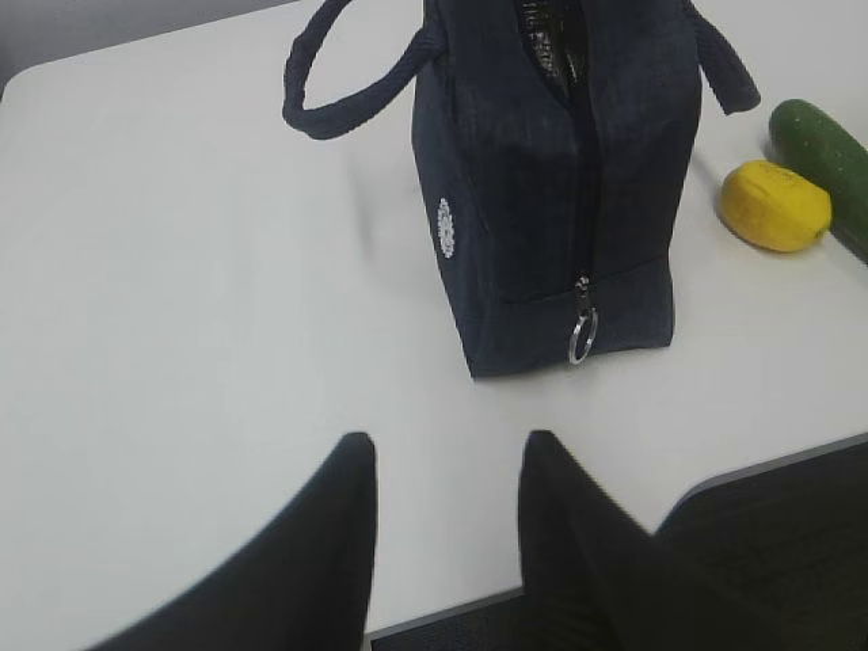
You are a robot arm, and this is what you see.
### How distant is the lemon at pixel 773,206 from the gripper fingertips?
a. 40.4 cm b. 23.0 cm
a

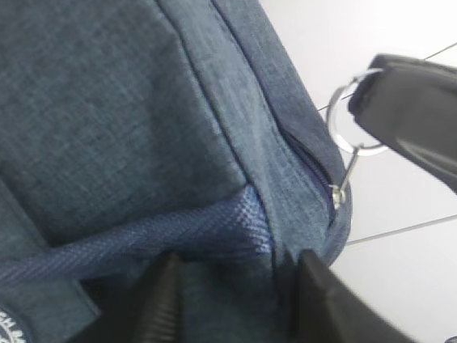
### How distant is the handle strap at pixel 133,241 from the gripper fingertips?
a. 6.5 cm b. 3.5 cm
b

